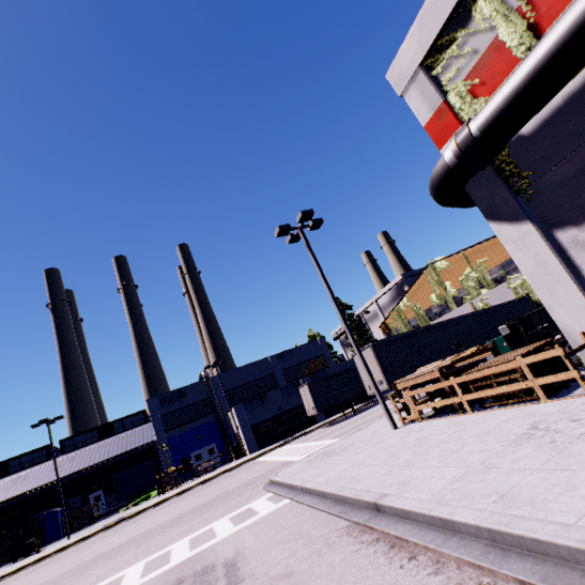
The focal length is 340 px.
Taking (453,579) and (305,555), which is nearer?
(453,579)

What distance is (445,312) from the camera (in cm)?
3446

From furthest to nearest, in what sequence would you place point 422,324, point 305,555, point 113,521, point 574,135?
1. point 422,324
2. point 113,521
3. point 574,135
4. point 305,555

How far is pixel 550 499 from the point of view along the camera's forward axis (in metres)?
4.24

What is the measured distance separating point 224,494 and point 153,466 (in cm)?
3255

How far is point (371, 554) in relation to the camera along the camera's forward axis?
5.36 meters

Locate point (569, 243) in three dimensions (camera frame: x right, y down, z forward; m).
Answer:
(6.70, -1.17, 8.31)

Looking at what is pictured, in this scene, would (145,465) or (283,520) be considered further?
(145,465)

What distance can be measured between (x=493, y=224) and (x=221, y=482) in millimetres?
22840

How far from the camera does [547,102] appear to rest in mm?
7461

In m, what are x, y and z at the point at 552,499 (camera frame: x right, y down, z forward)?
(3.23, 2.59, 4.22)

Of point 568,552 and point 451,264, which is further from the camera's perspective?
point 451,264

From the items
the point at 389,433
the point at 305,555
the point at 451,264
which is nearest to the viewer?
the point at 305,555

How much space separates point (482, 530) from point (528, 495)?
0.83m

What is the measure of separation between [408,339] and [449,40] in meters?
15.7

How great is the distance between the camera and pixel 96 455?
39883mm

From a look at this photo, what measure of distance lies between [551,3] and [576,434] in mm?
8917

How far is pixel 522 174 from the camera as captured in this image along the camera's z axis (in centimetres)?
874

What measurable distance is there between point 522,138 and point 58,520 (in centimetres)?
4851

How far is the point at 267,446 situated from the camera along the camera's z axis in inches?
1355

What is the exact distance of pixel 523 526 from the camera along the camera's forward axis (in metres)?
3.89

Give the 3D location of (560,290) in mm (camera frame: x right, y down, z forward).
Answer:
(6680, -37, 8527)

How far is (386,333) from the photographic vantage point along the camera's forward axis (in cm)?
4341
